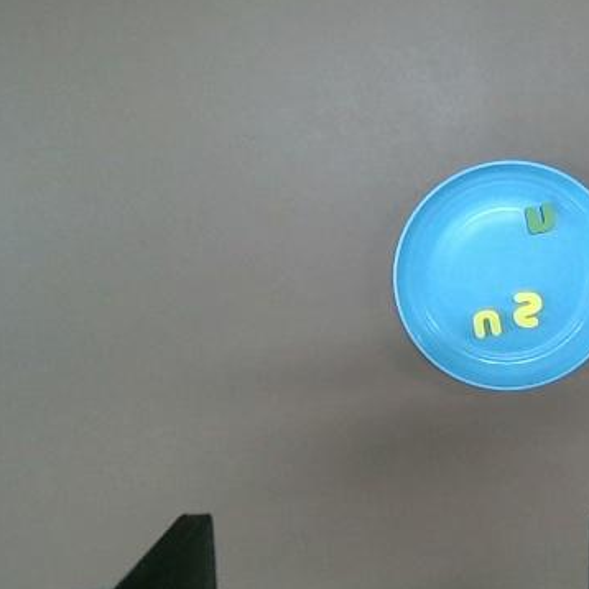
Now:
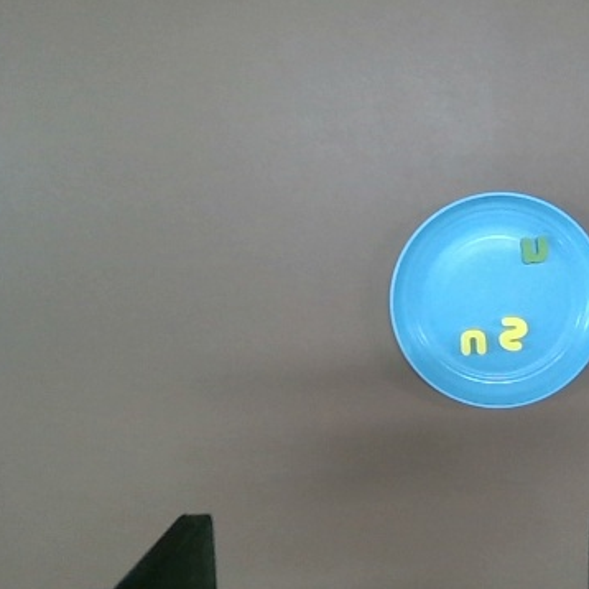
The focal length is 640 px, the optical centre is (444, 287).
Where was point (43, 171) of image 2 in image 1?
[15, 196]
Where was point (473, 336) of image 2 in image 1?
[485, 317]
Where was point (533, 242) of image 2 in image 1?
[538, 211]
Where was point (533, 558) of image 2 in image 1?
[575, 540]
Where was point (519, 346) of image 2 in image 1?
[535, 322]
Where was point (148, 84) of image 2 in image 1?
[113, 90]
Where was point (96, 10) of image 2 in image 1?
[47, 18]
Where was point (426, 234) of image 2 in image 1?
[424, 214]
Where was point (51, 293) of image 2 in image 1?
[41, 322]
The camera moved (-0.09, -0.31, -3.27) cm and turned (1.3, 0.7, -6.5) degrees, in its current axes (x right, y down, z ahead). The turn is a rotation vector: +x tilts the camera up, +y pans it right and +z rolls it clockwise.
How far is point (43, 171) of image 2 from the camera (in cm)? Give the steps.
Match in image 1: (15, 196)
Lens distortion: small
With the camera's turn undone = (15, 196) rotated by (-1.3, -0.7, 6.5) degrees = (18, 161)
Disparity in x = 18 - 43 = -25 px
Pixels from centre = 18 - 444 = -426 px
Depth = (focal length * move right - pixels from centre * move ahead) / disparity = (640 * (-0.09) - (-426) * (-3.27)) / (-25) = (-57.6 - 1393.02) / (-25) = -1450.62 / (-25) = 58.0 cm
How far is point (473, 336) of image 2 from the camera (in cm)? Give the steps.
Match in image 1: (485, 317)
Lens distortion: small
With the camera's turn undone = (485, 317) rotated by (-1.3, -0.7, 6.5) degrees = (473, 336)
Disparity in x = 473 - 473 = 0 px, too small to triangulate
Estimated depth ~ 59.6 cm
